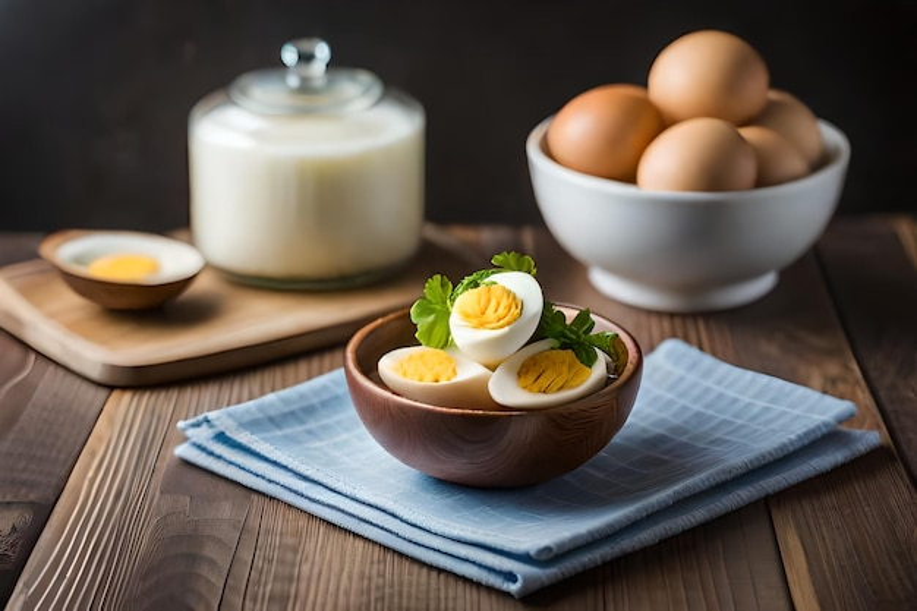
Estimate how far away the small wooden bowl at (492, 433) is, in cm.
70.9
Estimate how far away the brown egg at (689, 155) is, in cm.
86.9
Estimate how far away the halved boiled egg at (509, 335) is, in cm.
71.9
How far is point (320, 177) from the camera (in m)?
0.917
